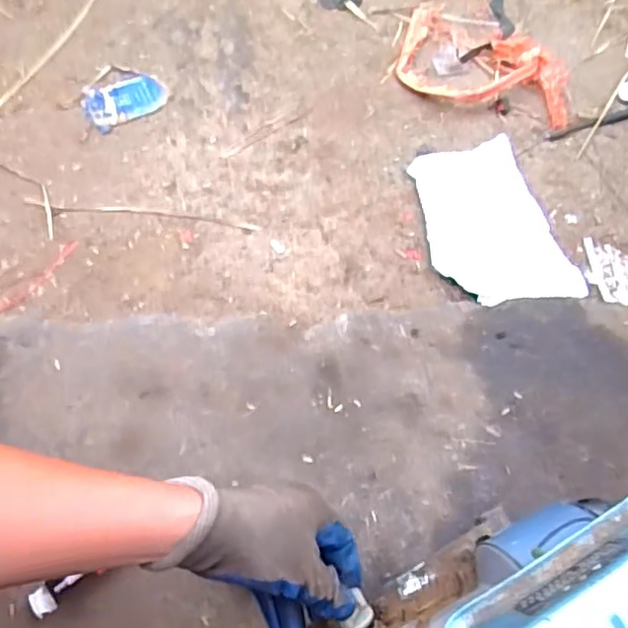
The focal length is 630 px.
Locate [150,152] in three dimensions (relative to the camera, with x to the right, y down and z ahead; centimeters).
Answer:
(-22.6, -22.4, 87.6)

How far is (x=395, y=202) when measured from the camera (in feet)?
2.75

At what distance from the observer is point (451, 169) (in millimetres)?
850

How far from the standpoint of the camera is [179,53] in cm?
97.2

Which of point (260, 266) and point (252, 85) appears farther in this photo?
point (252, 85)

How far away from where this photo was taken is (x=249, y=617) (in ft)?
1.78

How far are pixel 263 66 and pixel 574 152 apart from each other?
473 mm

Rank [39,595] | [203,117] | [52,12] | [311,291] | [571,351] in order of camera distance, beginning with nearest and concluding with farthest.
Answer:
[39,595] < [571,351] < [311,291] < [203,117] < [52,12]

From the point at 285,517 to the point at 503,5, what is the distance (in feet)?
3.06

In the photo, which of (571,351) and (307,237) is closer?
(571,351)

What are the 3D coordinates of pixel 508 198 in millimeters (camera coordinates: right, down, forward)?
(255, -152, 822)

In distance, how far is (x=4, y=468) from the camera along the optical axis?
325 mm

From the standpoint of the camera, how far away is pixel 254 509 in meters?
0.40

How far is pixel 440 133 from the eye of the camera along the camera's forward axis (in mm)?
890

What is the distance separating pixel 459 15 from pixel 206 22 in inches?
15.94

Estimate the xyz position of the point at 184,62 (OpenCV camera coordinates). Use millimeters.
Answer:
(-196, -383, 961)

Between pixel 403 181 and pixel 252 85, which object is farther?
pixel 252 85

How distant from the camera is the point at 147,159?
34.30 inches

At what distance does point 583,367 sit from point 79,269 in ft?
1.96

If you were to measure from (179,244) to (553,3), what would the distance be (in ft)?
2.40

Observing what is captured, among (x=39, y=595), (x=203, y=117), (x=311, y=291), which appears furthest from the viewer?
(x=203, y=117)

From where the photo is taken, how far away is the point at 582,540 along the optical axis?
27.1 cm

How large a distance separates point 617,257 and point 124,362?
0.61 metres
